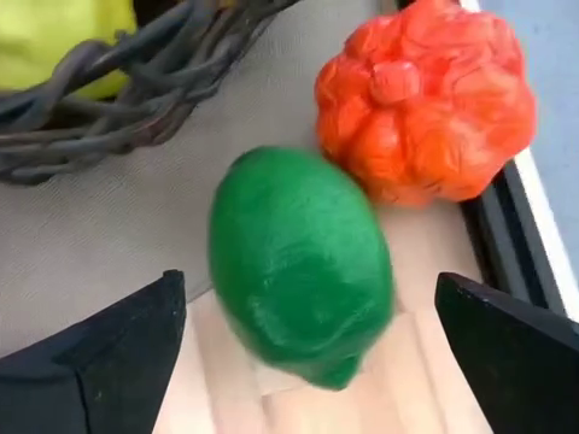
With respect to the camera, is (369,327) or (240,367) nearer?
(369,327)

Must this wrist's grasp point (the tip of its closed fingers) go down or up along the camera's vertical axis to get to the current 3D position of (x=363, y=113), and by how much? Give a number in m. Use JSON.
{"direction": "up", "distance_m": 0.056}

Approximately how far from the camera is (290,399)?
170 mm

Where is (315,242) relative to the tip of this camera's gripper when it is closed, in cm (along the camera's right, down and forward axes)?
(0.0, -1.2, 0.6)

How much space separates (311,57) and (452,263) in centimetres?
12.3

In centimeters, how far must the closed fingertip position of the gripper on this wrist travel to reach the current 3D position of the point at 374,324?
2.4

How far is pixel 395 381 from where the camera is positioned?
0.172 meters

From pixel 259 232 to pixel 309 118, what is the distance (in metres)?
0.095

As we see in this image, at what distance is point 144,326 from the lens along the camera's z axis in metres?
0.078

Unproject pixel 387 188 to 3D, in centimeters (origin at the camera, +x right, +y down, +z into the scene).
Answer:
(3.6, -1.0, 14.5)

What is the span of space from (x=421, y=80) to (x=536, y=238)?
3.63 inches

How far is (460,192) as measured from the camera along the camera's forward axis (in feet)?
0.466

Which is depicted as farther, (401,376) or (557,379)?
(401,376)

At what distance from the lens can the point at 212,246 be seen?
0.421ft

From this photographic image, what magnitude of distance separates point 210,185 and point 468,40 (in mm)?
120

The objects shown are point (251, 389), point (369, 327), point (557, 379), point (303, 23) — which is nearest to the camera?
point (557, 379)

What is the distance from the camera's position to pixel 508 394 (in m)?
0.079

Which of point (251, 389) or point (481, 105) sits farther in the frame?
point (251, 389)

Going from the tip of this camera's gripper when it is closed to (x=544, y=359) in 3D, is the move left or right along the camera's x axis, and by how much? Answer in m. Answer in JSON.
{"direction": "right", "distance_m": 0.038}

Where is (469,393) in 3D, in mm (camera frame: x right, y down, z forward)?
(79, 78, 172)

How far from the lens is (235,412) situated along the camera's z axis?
0.552ft

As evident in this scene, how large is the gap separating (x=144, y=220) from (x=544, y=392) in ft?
0.533

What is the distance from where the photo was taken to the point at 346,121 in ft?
0.466

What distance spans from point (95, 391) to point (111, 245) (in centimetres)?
12.9

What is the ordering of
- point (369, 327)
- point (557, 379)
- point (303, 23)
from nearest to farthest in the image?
point (557, 379) → point (369, 327) → point (303, 23)

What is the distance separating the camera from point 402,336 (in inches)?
6.91

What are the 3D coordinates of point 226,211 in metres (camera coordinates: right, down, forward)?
(-0.020, -0.002, 0.125)
